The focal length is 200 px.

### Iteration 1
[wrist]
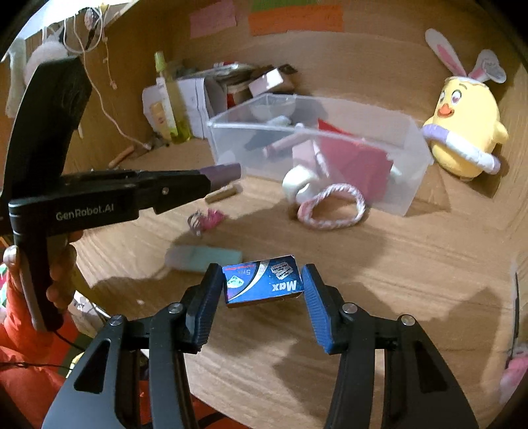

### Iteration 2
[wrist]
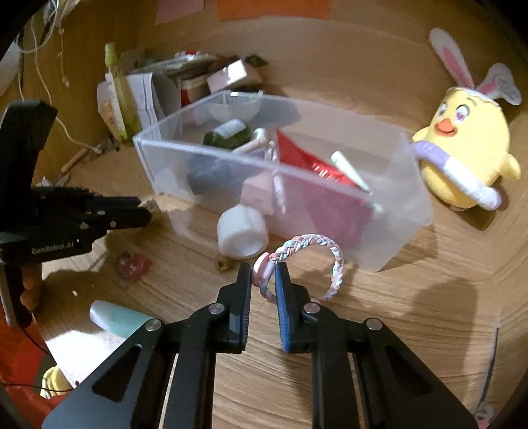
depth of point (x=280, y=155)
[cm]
about 21.8 cm
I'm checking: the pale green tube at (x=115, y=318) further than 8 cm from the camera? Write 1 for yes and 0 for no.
1
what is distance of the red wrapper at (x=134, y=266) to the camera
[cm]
about 15.8 cm
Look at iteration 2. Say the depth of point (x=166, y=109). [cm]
about 28.1 cm
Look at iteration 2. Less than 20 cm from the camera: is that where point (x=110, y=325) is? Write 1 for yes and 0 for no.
1
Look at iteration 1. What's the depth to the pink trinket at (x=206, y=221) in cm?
about 21.5 cm
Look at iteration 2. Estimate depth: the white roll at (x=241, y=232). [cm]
about 13.9 cm
